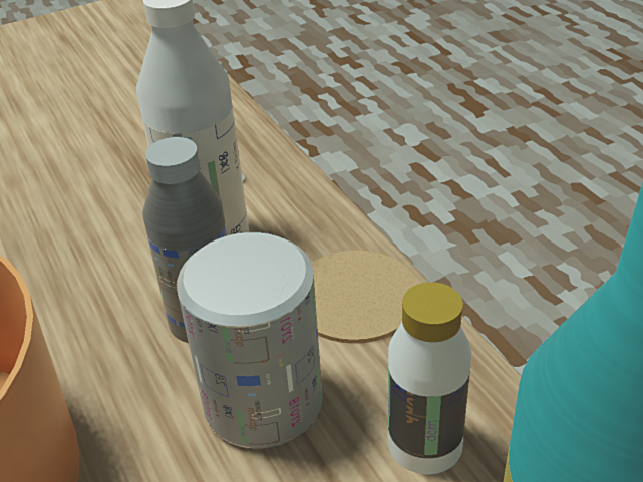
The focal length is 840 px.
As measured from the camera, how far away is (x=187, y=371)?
54.3 cm

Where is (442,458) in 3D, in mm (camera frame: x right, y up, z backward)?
(68, -121, -467)

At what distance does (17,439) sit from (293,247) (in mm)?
172

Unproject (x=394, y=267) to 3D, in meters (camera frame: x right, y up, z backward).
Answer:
(0.053, -0.019, -0.606)

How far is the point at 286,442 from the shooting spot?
0.491 metres

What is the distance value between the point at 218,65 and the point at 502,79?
164.0 cm

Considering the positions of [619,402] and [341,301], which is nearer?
[619,402]

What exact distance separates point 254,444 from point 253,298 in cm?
10.4

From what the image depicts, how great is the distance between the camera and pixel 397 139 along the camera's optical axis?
1894 mm

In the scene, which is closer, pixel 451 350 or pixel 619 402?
pixel 619 402

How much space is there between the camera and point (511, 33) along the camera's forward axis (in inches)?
89.26

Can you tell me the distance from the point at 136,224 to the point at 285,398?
0.256m

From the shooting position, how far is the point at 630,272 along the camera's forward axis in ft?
0.762

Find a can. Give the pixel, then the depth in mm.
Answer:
(253, 338), 430 mm

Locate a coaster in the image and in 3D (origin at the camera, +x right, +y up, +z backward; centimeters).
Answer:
(359, 296), at (2.7, -3.8, -58.4)

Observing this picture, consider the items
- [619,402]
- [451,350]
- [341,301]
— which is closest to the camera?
[619,402]

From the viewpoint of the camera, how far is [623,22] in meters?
2.284

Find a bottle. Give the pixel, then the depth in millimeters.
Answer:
[428, 380], 424 millimeters

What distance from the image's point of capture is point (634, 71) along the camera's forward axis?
2.077 m

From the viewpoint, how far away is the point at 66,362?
1.819ft
